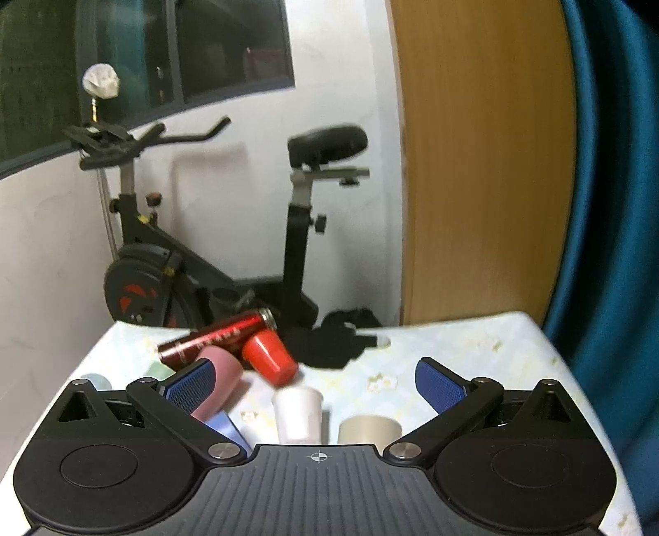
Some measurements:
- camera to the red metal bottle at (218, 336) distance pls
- roughly 45.2 cm
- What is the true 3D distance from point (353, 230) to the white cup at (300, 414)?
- roughly 85.4 cm
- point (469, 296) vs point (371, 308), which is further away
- point (371, 308)
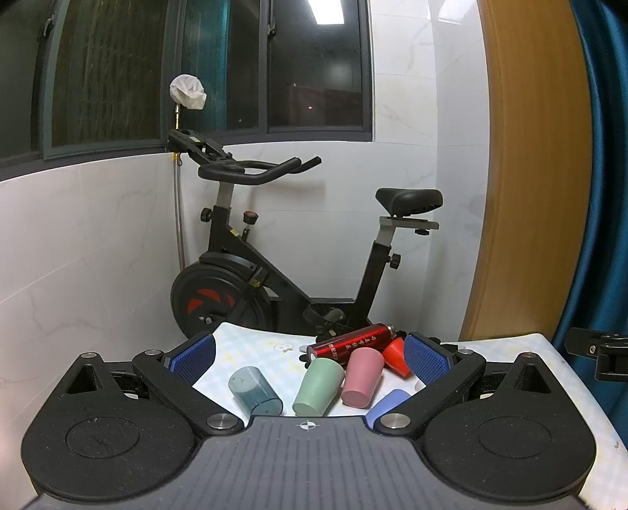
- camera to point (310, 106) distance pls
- roughly 117.0 cm
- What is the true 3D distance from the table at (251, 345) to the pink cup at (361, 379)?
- roughly 30.8 cm
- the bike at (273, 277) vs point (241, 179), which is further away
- the bike at (273, 277)
